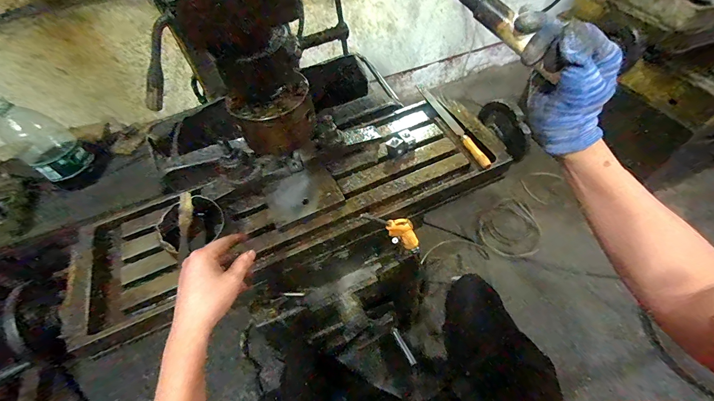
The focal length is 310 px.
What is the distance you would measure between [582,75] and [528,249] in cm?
138.3

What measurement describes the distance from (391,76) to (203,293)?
1.931 meters

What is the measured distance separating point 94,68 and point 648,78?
2.211 m

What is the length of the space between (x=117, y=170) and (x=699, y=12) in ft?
6.563

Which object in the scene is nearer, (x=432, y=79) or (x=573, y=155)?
(x=573, y=155)

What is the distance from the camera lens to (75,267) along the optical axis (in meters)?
0.574

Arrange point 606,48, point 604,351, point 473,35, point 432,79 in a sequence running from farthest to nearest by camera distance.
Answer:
point 432,79
point 473,35
point 604,351
point 606,48

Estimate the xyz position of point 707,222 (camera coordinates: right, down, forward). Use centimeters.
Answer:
(86.5, 5.5, 77.4)

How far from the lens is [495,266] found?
1428 millimetres

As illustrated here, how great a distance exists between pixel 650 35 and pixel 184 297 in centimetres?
137.1

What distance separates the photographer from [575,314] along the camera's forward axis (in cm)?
131.4

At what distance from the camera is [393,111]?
2.326 feet

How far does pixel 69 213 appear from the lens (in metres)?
1.293

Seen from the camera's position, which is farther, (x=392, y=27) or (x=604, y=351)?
(x=392, y=27)

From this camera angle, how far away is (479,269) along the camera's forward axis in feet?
4.525

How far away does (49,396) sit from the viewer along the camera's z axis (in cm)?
116.1

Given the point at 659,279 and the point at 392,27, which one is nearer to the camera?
the point at 659,279

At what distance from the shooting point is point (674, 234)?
0.301 metres

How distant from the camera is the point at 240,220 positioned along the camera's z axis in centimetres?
55.8

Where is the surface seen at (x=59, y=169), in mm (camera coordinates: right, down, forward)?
(-1121, -118, 1183)

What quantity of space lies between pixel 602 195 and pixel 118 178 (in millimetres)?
1628

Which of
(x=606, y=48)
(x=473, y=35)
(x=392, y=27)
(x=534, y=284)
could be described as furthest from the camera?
(x=473, y=35)

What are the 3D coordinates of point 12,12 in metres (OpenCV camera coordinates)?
(-1.265, -0.691, 1.152)
